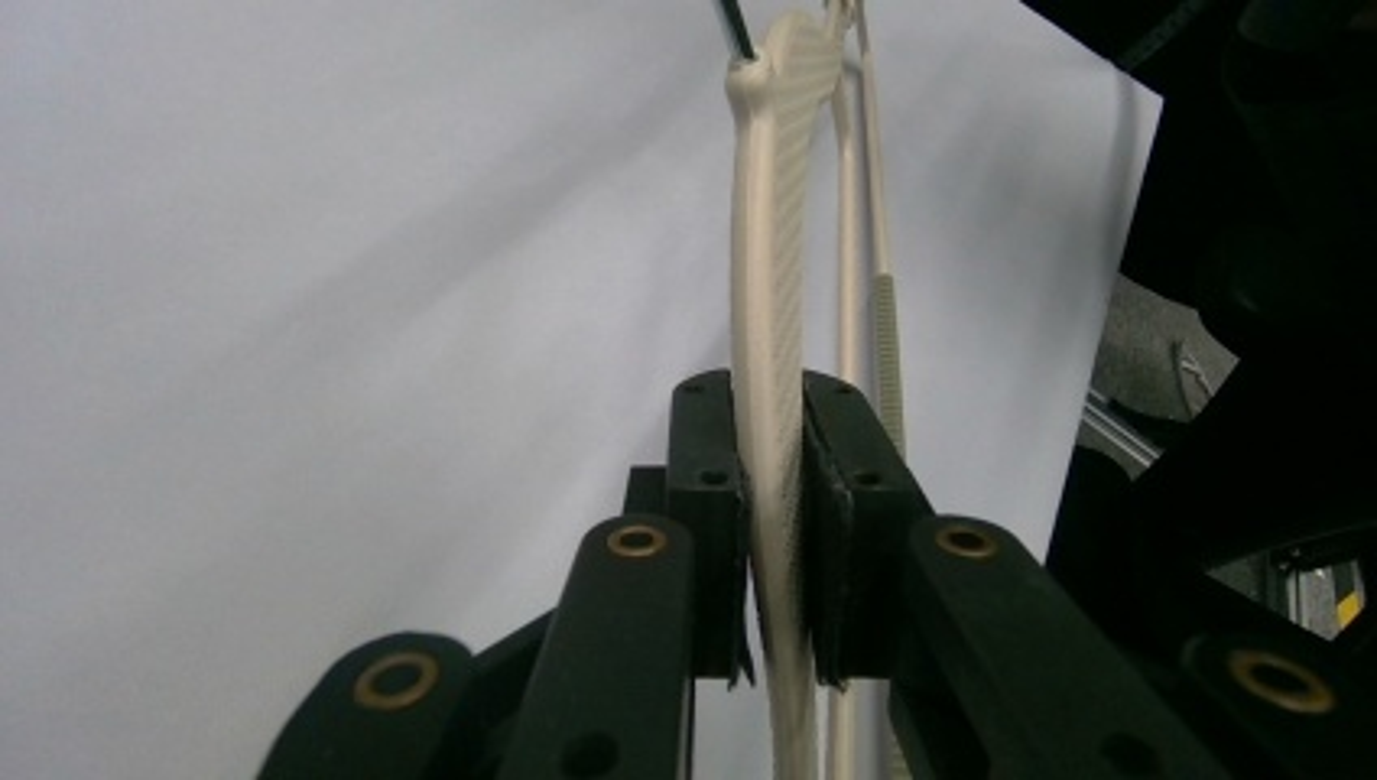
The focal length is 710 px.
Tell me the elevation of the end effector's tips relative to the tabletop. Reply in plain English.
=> I'd estimate 2.2 inches.
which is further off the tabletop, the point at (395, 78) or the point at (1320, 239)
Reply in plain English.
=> The point at (1320, 239) is higher.
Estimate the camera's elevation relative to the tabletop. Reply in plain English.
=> It's 5.8 inches up.
